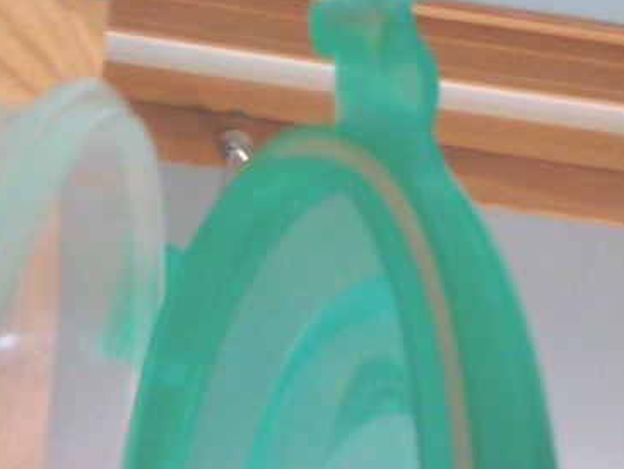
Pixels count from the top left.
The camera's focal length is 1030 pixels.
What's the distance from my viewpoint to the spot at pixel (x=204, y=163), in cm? About 202.2 centimeters.
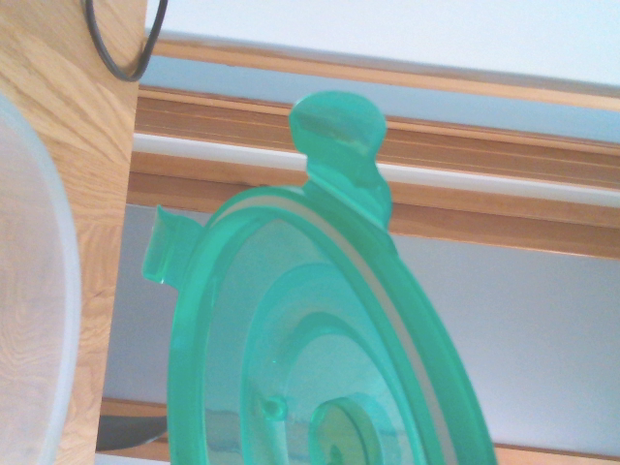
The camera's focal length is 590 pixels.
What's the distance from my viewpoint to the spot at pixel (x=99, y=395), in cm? About 50.1 centimeters.
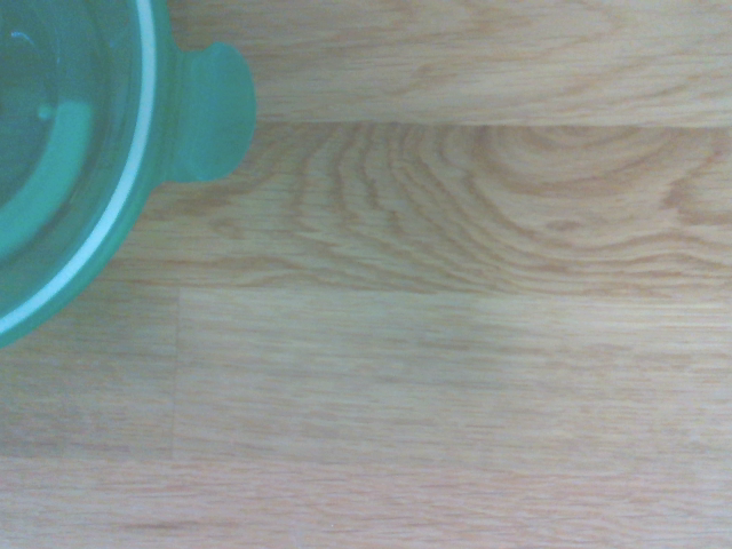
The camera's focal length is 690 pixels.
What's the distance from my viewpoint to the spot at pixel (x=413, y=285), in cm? About 21.0 centimeters.
